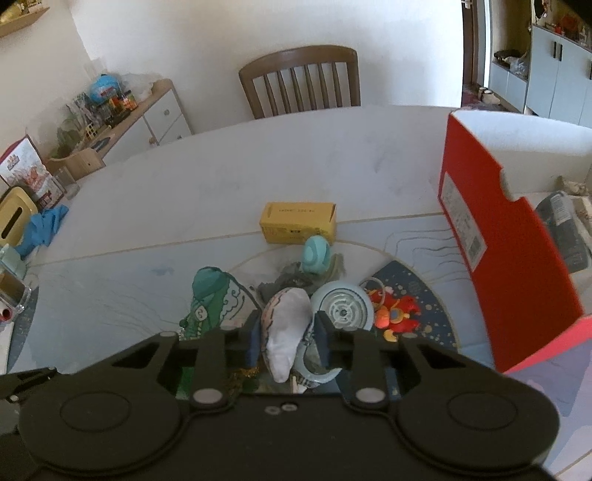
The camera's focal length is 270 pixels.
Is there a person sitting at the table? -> No, nobody is sitting at the table.
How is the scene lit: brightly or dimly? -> Brightly, with soft indoor light
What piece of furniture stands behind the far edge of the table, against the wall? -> A wooden chair with a slatted back stands behind the table.
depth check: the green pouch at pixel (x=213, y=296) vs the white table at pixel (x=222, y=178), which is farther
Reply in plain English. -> The farther one is the white table.
